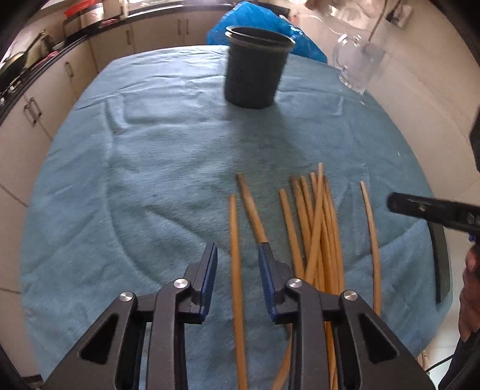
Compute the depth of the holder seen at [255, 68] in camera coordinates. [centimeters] 16.9 cm
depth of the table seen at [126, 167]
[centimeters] 16.2 cm
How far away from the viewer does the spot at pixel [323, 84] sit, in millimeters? 307 mm
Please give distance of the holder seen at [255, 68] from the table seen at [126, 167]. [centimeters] 17.8 cm
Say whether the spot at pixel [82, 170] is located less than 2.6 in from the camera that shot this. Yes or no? no
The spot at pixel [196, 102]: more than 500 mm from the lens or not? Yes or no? no
